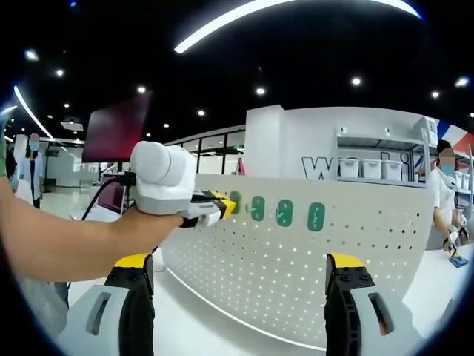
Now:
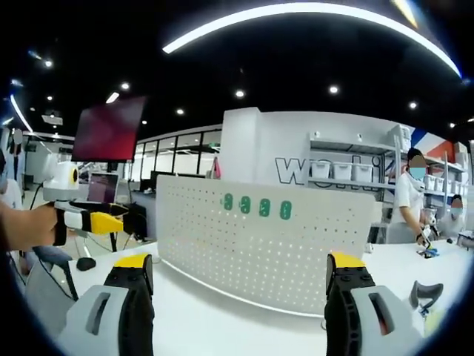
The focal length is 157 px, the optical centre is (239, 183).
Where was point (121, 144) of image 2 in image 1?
[130, 143]
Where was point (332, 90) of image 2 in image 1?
[354, 81]
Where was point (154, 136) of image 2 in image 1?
[177, 139]
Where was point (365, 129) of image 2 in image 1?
[392, 123]
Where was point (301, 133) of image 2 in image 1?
[328, 130]
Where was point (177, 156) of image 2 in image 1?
[202, 158]
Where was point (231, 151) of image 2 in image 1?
[256, 152]
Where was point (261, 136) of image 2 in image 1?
[286, 134]
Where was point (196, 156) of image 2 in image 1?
[221, 158]
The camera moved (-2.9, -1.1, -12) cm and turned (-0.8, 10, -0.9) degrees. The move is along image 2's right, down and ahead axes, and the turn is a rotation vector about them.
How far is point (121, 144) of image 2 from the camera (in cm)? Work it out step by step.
In image 1: (130, 143)
Lens distortion: too large to triangulate
Depth by eye ≈ 60.0 cm
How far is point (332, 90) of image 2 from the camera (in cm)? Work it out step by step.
In image 1: (354, 81)
Lens distortion: too large to triangulate
Depth by eye ≈ 175.3 cm
